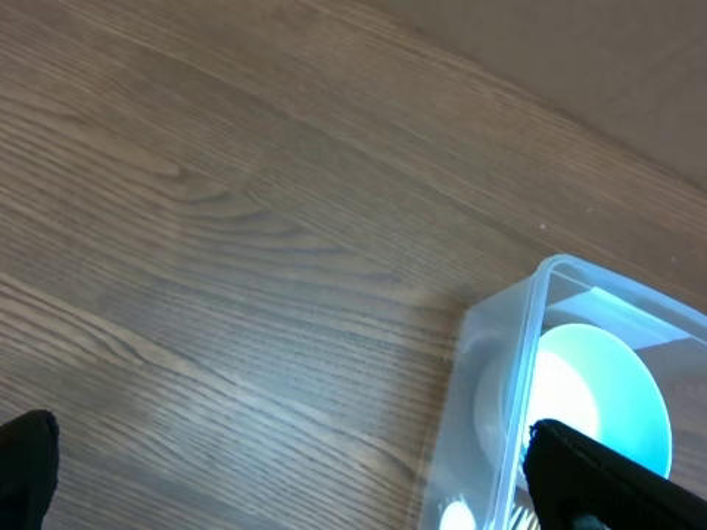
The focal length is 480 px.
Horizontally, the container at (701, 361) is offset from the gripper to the right.
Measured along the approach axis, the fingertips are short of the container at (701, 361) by 0.198m.
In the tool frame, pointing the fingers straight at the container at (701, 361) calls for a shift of 0.284m to the right and 0.134m down.
